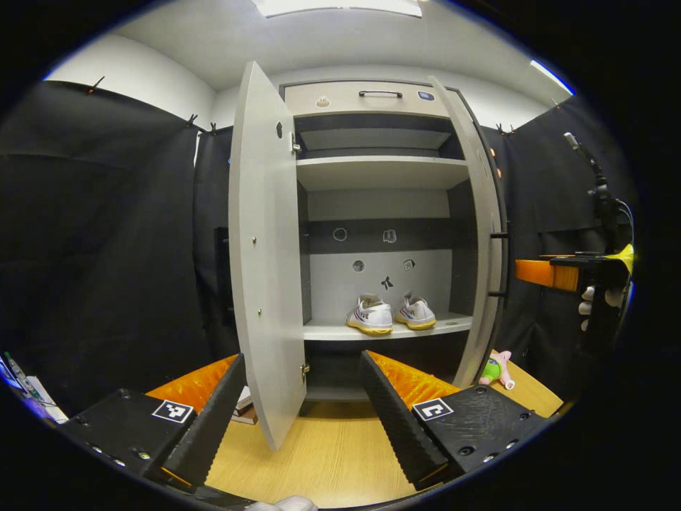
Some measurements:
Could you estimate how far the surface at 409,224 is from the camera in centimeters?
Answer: 72.4
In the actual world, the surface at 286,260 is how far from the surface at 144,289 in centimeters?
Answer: 69.2
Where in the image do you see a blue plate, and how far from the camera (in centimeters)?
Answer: Not in this picture.
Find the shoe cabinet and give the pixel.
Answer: 374,106
